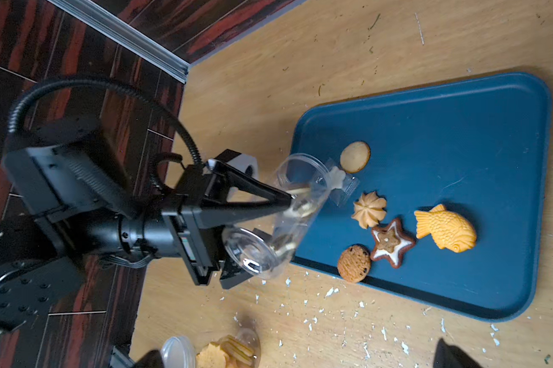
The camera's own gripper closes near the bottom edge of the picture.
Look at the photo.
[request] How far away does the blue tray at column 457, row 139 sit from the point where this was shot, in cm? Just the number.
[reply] 30.2
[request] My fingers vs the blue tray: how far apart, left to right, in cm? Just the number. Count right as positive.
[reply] 16.7
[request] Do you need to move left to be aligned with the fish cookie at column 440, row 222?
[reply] No.
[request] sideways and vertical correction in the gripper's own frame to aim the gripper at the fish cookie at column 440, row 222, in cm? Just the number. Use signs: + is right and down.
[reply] 13.9, 5.5
